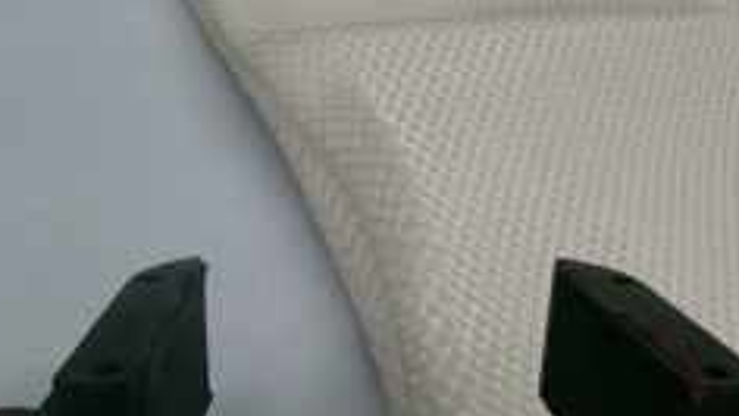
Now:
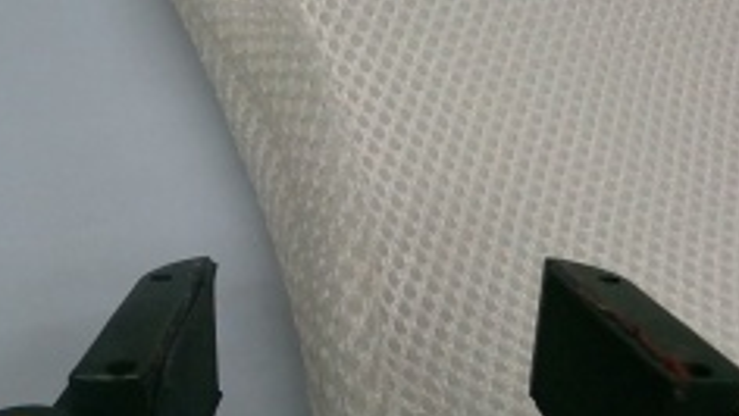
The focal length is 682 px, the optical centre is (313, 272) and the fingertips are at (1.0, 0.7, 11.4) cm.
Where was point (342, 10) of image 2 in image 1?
[402, 102]
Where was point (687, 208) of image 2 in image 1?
[705, 274]
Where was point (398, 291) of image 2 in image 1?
[467, 335]
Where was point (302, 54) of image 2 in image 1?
[377, 133]
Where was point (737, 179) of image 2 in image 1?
out of view
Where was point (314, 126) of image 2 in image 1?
[392, 190]
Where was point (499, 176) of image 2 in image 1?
[542, 244]
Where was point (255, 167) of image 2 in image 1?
[332, 229]
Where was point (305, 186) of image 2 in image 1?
[385, 240]
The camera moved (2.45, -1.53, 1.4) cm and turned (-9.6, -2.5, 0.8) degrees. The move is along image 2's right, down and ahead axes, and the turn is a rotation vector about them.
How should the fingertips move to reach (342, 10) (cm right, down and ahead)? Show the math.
Same point in image 1: (402, 102)
Lens distortion: small
Without the rotation = (402, 102) rotated by (9.6, 2.5, -0.8) degrees = (435, -29)
Parallax in x = 435 - 342 = 93 px
Pixels from centre = 435 - 313 = 122 px
Depth = (focal length * move right - pixels from centre * move ahead) / parallax = (682 * 2.45 - 122 * 1.4) / 93 = (1670.9 - 170.8) / 93 = 1500.1 / 93 = 16.1 cm
Right of the camera = (x - centre x) * depth / focal length = (342 - 313) * 16.1 / 682 = 0.7 cm
Down from the camera = (y - centre y) * depth / focal length = (10 - 272) * 16.1 / 682 = -6.2 cm
From the fingertips = (right, down, depth) - fingertips = (0.7, -6.2, 16.1) - (1.0, 0.7, 11.4) = (-0.3, -6.9, 4.7) cm
Between the fingers? no
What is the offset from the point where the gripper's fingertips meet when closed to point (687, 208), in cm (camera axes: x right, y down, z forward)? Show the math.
Same point in image 1: (705, 274)
Lens distortion: small
Without the rotation = (705, 274) rotated by (9.6, 2.5, -0.8) degrees = (751, 151)
Parallax in x = 751 - 687 = 64 px
Pixels from centre = 751 - 313 = 438 px
Depth = (focal length * move right - pixels from centre * move ahead) / parallax = (682 * 2.45 - 438 * 1.4) / 64 = (1670.9 - 613.2) / 64 = 1057.7 / 64 = 16.5 cm
Right of the camera = (x - centre x) * depth / focal length = (687 - 313) * 16.5 / 682 = 9.0 cm
Down from the camera = (y - centre y) * depth / focal length = (208 - 272) * 16.5 / 682 = -1.5 cm
From the fingertips = (right, down, depth) - fingertips = (9.0, -1.5, 16.5) - (1.0, 0.7, 11.4) = (8.0, -2.2, 5.1) cm
Between the fingers? no
